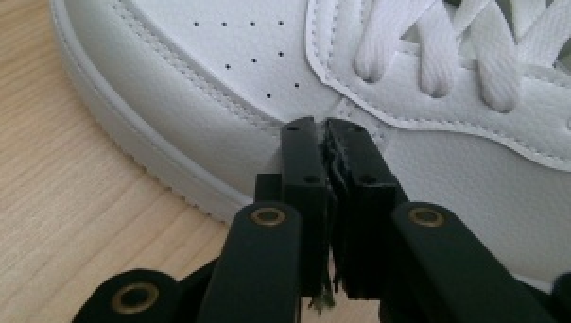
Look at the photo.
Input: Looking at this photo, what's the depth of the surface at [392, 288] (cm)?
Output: 7.5
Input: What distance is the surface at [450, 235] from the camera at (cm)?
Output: 6.8
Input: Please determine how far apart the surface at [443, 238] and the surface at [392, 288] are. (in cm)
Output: 1.4
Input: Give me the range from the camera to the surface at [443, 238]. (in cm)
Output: 6.7
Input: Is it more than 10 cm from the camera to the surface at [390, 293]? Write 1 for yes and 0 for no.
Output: 0
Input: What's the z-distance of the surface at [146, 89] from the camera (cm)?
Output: 11.7
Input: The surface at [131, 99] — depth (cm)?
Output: 12.2
